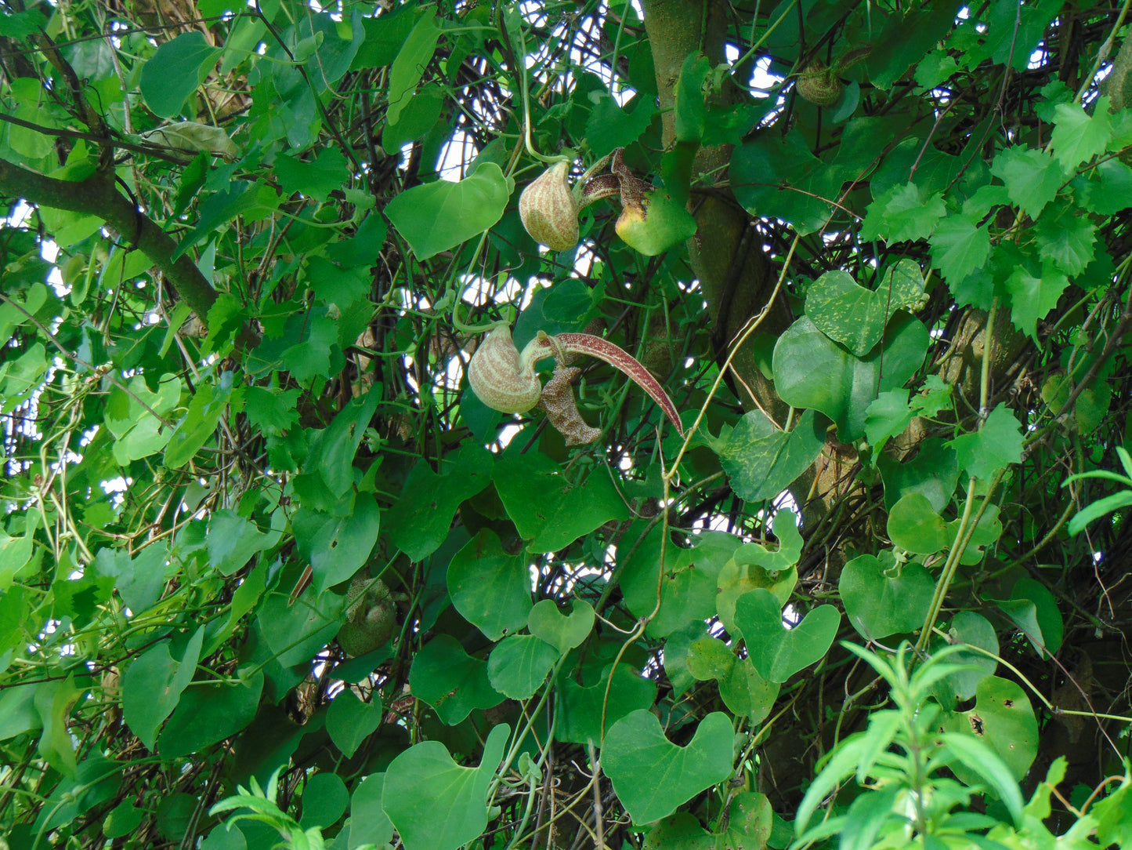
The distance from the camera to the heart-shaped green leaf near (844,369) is 677 millimeters.
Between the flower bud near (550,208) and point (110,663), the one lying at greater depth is point (110,663).
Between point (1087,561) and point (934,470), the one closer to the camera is point (934,470).
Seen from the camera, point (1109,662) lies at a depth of 814 millimeters.
